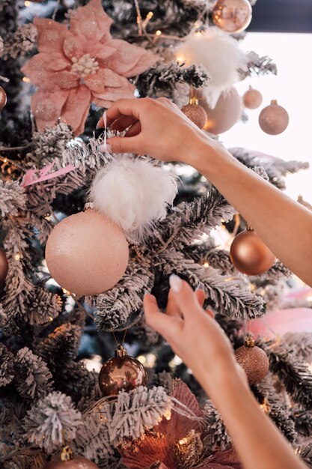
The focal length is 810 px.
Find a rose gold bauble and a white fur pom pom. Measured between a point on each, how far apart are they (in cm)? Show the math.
Rose gold bauble: at (87, 253), depth ≈ 110.6 cm
White fur pom pom: at (133, 194), depth ≈ 114.3 cm
Offset across the image ≈ 10.4 cm
Depth offset = 114.3 − 110.6 = 3.7 cm
Distance = √(offset across the image² + depth offset²) = √(10.4² + 3.7²) = 11.0 cm
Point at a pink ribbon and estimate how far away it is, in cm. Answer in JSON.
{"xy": [45, 174], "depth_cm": 118.5}
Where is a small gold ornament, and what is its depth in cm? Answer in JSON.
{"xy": [121, 373], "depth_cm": 121.6}
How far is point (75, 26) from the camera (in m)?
1.422
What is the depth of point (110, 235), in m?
1.125
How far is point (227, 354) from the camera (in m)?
0.833
